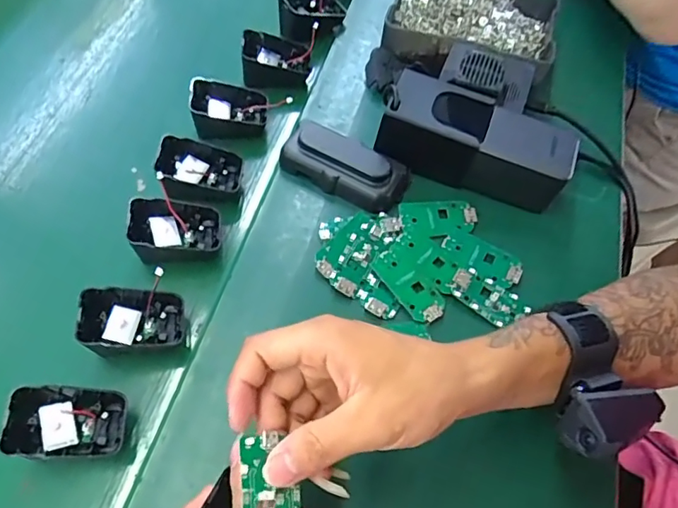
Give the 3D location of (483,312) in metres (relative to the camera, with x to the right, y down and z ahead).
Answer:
(0.108, 0.045, 0.396)

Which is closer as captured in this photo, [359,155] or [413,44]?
[359,155]

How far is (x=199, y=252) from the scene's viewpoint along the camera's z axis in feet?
1.319

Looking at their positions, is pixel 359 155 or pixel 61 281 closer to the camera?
pixel 359 155

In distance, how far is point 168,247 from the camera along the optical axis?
0.395 meters

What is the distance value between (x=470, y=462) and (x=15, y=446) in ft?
0.938

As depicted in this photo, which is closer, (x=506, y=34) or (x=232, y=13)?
(x=506, y=34)

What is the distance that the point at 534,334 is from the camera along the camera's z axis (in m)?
0.301

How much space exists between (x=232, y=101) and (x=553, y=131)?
0.917 feet

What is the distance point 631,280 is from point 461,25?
320mm

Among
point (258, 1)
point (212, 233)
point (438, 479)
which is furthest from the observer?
point (258, 1)

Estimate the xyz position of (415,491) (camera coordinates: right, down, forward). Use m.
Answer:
(0.050, 0.158, 0.339)

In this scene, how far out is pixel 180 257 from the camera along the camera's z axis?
0.403 m

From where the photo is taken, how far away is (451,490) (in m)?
0.340

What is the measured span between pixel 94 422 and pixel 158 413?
4.0 cm

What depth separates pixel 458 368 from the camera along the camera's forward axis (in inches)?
10.57

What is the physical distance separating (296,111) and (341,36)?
9.8 cm

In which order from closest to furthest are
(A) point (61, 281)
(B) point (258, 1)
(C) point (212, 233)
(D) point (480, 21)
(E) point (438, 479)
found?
(E) point (438, 479), (C) point (212, 233), (A) point (61, 281), (D) point (480, 21), (B) point (258, 1)

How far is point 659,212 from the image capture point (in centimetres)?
76.0

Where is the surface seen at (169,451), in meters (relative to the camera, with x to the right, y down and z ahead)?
(-0.110, 0.129, 0.327)

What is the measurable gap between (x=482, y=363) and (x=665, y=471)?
0.883ft

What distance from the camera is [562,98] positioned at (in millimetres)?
663

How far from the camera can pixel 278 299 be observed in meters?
0.394
